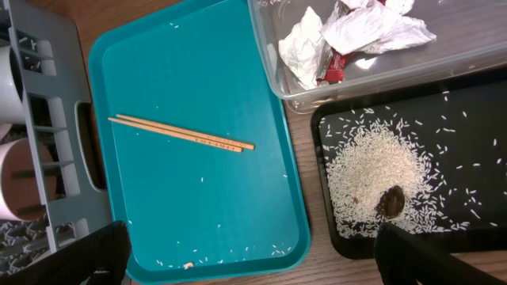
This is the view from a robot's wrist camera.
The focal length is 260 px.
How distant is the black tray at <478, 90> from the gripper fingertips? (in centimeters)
35.0 centimeters
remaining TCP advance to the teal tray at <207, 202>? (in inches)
9.5 inches
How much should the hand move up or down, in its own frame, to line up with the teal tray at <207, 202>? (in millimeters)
172 millimeters down
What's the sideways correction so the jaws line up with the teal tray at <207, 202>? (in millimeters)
68 millimeters to the left
